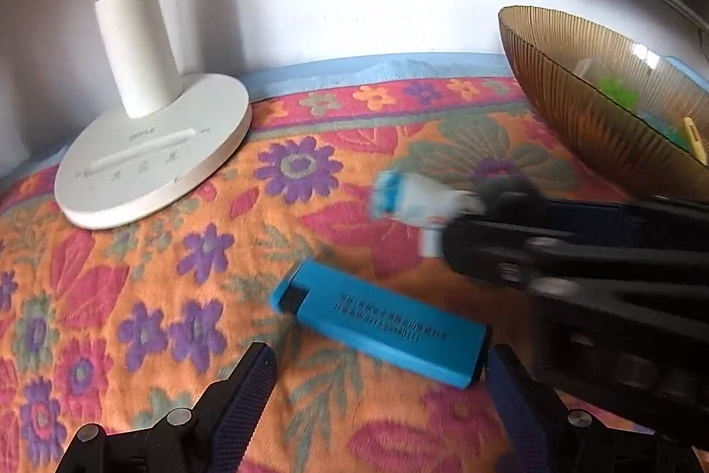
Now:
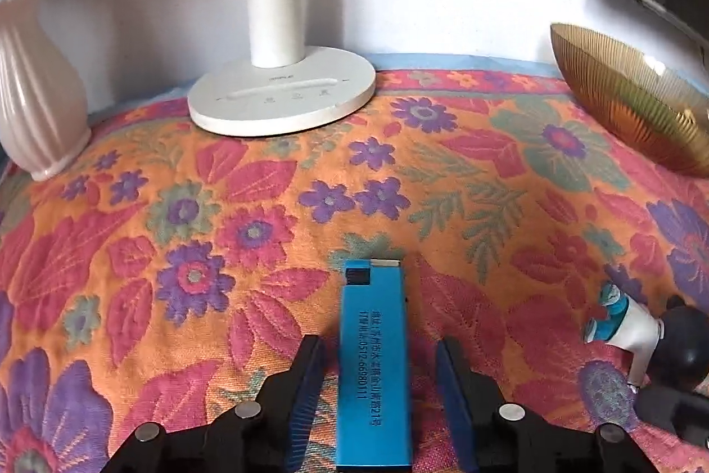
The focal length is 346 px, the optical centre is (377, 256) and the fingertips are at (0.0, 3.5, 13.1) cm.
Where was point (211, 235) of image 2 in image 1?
[51, 372]
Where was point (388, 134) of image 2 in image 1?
[234, 214]
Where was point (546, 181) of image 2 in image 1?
[451, 276]
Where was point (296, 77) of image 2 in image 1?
[157, 132]
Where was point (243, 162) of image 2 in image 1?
[85, 267]
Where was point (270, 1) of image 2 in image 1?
[124, 39]
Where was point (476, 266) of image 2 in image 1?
[295, 446]
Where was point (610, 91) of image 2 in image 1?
[575, 102]
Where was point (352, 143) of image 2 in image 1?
[188, 236]
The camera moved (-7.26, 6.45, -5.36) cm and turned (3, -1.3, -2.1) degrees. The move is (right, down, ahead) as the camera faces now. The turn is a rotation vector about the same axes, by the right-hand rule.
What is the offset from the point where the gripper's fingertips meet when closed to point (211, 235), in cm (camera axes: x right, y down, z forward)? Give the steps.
Same point in image 1: (51, 372)
Lens distortion: too large to triangulate
Depth by eye ≈ 15.4 cm
Right of the camera ≈ -8.0 cm
Down from the camera ≈ -1.0 cm
Offset = (right, down, depth) - fingertips = (-8.0, -1.0, 15.4) - (0.0, 3.5, 13.1) = (-8.0, -4.5, 2.3) cm
Between the fingers? no
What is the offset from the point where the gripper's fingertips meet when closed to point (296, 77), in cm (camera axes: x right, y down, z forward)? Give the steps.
Same point in image 1: (157, 132)
Lens distortion: too large to triangulate
Depth by eye ≈ 24.2 cm
Right of the camera ≈ -6.4 cm
Down from the camera ≈ -14.1 cm
Offset = (right, down, depth) - fingertips = (-6.4, -14.1, 24.2) - (0.0, 3.5, 13.1) = (-6.4, -17.6, 11.1) cm
Between the fingers? no
